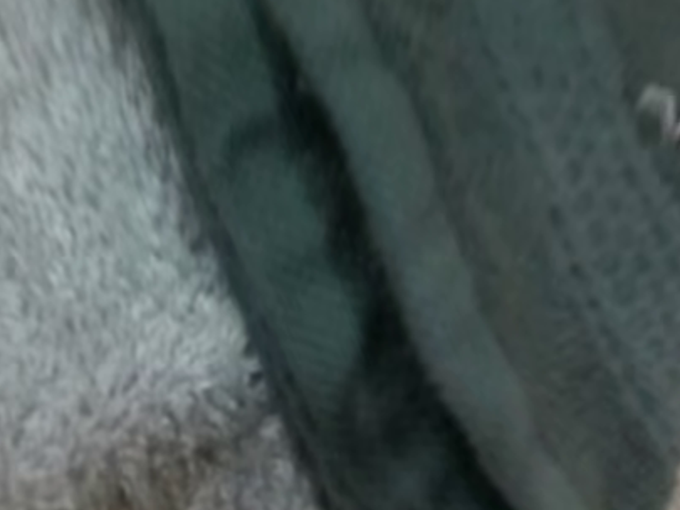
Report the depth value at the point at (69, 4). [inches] Around 4.9 in.
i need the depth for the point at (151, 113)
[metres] 0.131 m from the camera.
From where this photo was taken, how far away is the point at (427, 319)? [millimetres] 146 mm from the camera.
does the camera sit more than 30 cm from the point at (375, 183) No
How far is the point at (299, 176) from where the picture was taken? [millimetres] Roughly 141 mm from the viewpoint.
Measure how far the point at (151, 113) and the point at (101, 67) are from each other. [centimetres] Roughly 0.8 cm.
